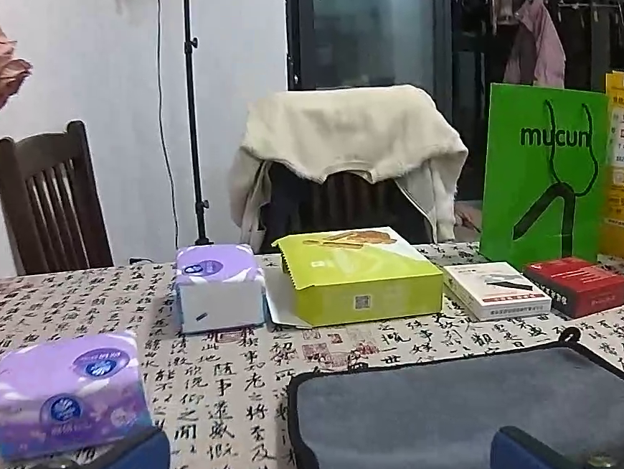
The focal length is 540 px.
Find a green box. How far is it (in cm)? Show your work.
Pixel: (361, 279)
Opposite edges: (290, 282), (440, 268)
Apparent size = √((440 − 290)² + (282 − 268)²) = 151 px
Real size ≈ 17.8 cm
Distance = focal length × real size ÷ apparent size = 540 × 17.8 ÷ 151 = 63.7 cm
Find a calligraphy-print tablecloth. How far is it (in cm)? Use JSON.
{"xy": [228, 397], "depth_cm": 48.4}
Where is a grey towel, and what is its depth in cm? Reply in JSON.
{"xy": [472, 433], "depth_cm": 36.9}
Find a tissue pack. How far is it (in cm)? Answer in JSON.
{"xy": [70, 393], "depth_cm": 37.7}
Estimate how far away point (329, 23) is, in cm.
205.4
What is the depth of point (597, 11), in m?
2.821
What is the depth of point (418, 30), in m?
2.109
